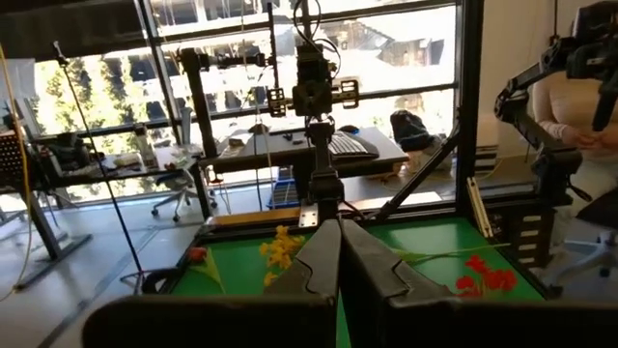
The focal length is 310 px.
Estimate the camera's range to the surface at <22, 217>.
Answer:
10.2 feet
Need depth of the surface at <141, 231> from the camera.
Answer:
9.3 feet
Give me the depth of the surface at <3, 124>.
Answer:
5.8 feet
depth of the surface at <273, 99>
Answer:
2.0 feet
Work out how far the surface at <164, 315> is from the camera's viewpoint.
Answer:
0.1 feet
What's the depth to the surface at <452, 99>?
Answer:
11.1 feet
What is the distance between the camera and the surface at <524, 161>?
Answer:
10.4 feet
Determine the distance from the surface at <164, 315> to the surface at <273, 99>.
Answer:
2.0 feet
